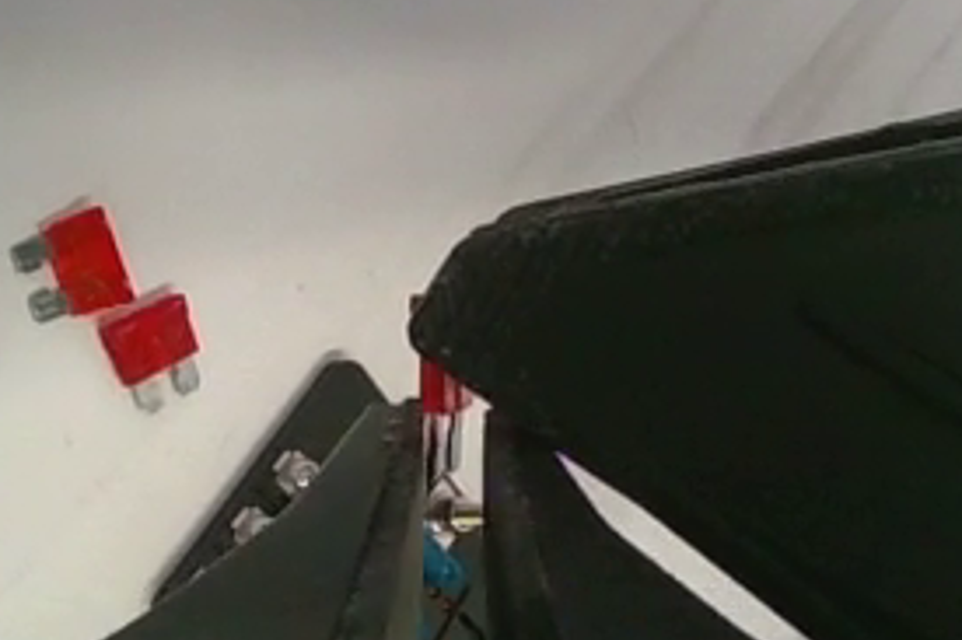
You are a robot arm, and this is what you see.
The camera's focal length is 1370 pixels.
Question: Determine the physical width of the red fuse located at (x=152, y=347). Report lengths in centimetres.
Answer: 1.6 centimetres

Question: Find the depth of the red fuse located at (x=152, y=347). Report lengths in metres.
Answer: Close to 0.259 metres.

